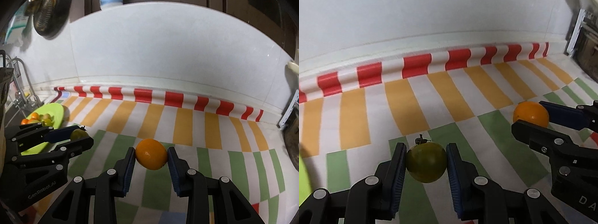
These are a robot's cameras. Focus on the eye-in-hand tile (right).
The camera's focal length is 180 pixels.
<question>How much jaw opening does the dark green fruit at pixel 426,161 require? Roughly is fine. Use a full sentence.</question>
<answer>For the dark green fruit at pixel 426,161, the width is 0.03 m.</answer>
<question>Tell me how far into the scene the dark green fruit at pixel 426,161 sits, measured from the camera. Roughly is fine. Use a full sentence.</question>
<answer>As far as I can tell, the dark green fruit at pixel 426,161 is 0.11 m from the camera.</answer>
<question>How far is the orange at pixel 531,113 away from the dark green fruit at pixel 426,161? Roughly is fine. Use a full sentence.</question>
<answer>A string stretched from the orange at pixel 531,113 to the dark green fruit at pixel 426,161 would measure 0.10 m.</answer>
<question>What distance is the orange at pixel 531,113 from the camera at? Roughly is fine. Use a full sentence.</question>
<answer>The camera is separated from the orange at pixel 531,113 by 0.13 m.</answer>
